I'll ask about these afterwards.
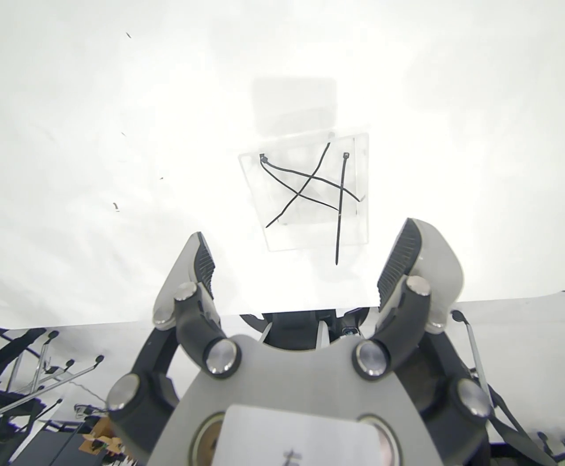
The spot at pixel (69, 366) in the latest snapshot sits two hundred ten centimetres from the camera.
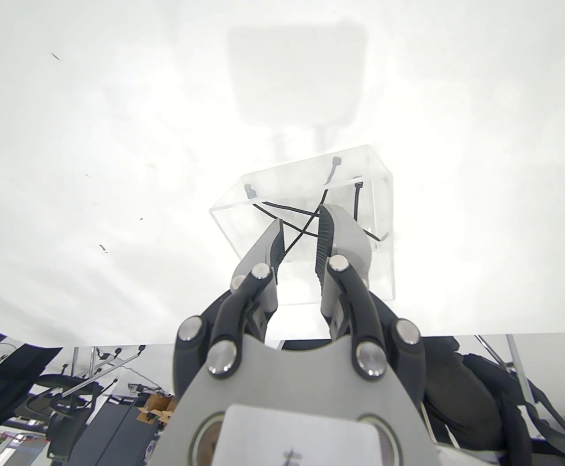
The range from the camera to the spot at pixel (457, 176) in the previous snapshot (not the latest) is eighteen centimetres.
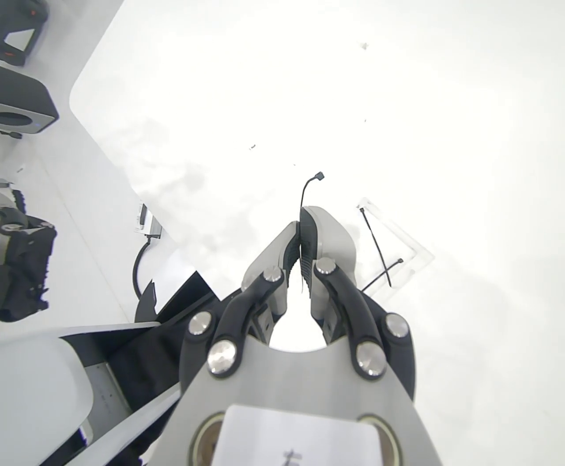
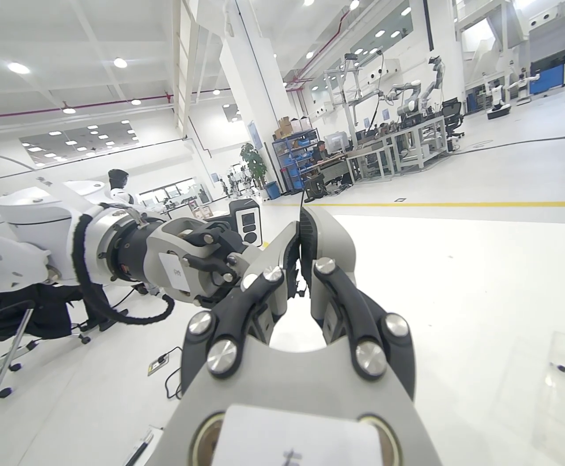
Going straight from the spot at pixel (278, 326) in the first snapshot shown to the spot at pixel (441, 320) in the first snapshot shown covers seventy-six centimetres.
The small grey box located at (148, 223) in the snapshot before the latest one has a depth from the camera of one hundred sixteen centimetres.
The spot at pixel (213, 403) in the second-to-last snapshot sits five centimetres from the camera.
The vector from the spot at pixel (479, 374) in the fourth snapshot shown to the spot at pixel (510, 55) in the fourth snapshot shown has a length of eight hundred twenty-nine centimetres.
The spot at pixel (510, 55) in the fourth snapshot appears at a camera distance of four hundred ninety-nine centimetres.
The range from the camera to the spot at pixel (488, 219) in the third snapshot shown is twenty-two centimetres.
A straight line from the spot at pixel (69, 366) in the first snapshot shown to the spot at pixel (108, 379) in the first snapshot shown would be forty-two centimetres long.
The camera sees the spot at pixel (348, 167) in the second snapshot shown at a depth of thirteen centimetres.
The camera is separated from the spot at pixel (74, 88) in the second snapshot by twelve centimetres.
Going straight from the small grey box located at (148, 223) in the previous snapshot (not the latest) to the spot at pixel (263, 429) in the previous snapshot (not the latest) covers one hundred forty-three centimetres.
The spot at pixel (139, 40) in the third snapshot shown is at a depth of thirty-nine centimetres.
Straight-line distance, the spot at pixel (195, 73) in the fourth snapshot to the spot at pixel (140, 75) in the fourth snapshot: one hundred fifty-eight centimetres.
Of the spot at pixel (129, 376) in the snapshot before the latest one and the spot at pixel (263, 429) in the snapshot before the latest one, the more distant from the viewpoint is the spot at pixel (129, 376) in the snapshot before the latest one.
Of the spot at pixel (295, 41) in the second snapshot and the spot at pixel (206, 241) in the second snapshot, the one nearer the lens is the spot at pixel (295, 41) in the second snapshot.
